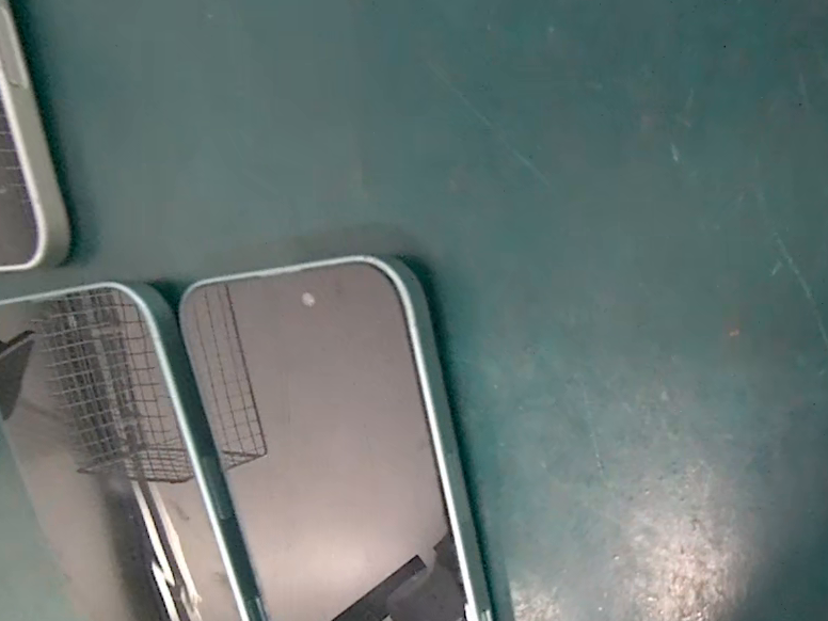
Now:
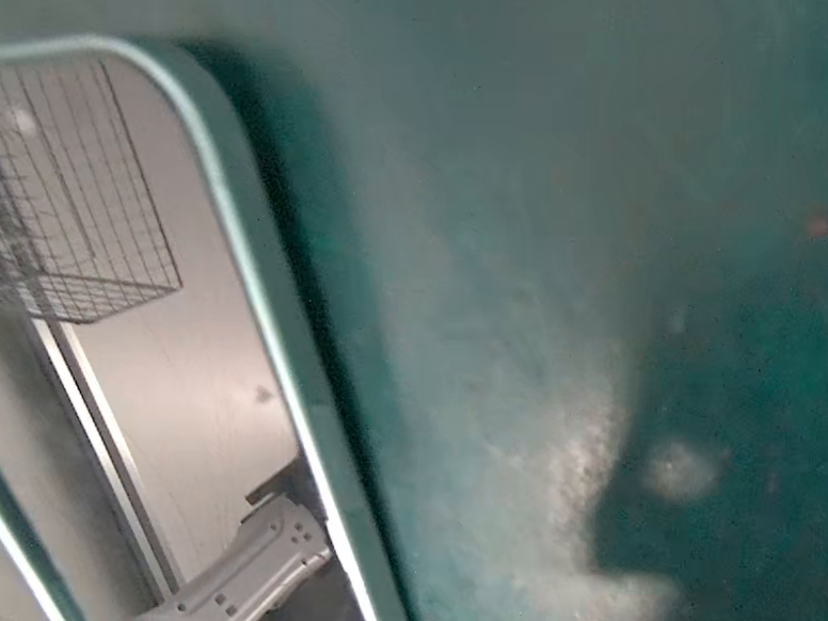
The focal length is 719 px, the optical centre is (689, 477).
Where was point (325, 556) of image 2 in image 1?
[443, 557]
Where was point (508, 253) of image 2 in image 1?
[566, 357]
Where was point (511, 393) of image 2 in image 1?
[565, 441]
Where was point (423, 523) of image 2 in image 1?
[505, 535]
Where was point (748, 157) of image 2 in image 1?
[695, 298]
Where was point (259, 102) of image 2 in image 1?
[432, 285]
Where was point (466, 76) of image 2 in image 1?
[547, 266]
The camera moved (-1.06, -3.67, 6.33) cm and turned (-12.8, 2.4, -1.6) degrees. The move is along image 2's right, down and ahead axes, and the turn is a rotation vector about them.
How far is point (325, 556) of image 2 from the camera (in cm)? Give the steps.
Same point in image 1: (443, 557)
Lens distortion: small
With the camera's turn undone = (443, 557) rotated by (12.8, -2.4, 1.6) degrees = (408, 388)
Disparity in y = 388 − 556 = -168 px
Pixels from centre = 388 − 477 = -89 px
Depth = (focal length × move down − pixels from centre × move ahead) ÷ disparity = (719 × (-3.67) − (-89) × 6.33) ÷ (-168) = (-2638.73 − (-563.37)) ÷ (-168) = -2075.36 ÷ (-168) = 12.4 cm
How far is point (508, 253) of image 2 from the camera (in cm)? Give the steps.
Same point in image 1: (566, 357)
Lens distortion: small, but non-square pixels can throw off triangulation
Depth by eye ≈ 9.8 cm
